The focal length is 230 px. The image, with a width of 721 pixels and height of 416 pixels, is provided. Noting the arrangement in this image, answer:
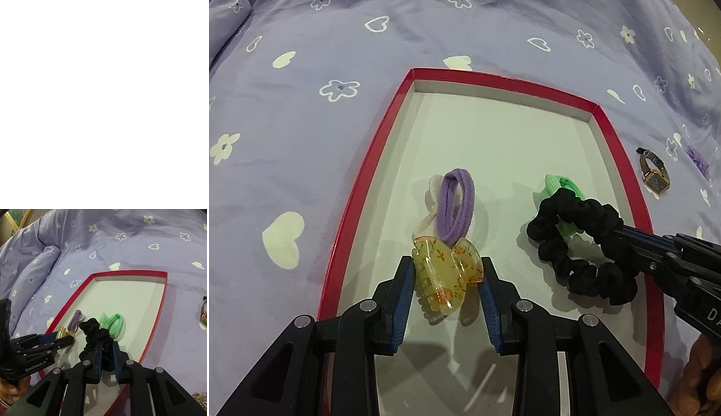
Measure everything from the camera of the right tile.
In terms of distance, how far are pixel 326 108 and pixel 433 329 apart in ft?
0.66

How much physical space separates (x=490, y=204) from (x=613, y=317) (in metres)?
0.13

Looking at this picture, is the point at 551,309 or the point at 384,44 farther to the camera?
the point at 384,44

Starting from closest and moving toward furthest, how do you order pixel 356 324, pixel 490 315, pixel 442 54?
pixel 356 324 < pixel 490 315 < pixel 442 54

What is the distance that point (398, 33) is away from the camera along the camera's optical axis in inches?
8.90

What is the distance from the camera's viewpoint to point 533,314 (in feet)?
0.24

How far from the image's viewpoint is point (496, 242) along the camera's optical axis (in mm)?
143

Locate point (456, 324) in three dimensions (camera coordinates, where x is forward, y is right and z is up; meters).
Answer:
(0.116, -0.004, -0.066)

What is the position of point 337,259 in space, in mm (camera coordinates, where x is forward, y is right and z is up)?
(101, -66, -27)

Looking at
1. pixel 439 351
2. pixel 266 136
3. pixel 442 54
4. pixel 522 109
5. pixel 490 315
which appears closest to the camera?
pixel 490 315

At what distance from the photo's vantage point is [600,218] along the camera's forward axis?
11.5cm

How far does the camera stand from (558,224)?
13.1 centimetres

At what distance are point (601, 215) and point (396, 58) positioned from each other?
0.26 meters

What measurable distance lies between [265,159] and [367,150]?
0.10m

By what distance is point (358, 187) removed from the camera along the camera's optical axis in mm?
123

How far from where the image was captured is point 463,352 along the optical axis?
108 millimetres

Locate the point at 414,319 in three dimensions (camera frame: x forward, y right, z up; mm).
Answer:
(114, -28, -63)

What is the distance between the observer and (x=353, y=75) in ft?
0.62

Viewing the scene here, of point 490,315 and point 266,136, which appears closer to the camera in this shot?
point 490,315

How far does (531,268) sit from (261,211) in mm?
194

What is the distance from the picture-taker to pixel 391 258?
129 mm

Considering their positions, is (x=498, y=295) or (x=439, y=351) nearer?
(x=498, y=295)

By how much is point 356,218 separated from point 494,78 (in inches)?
7.22
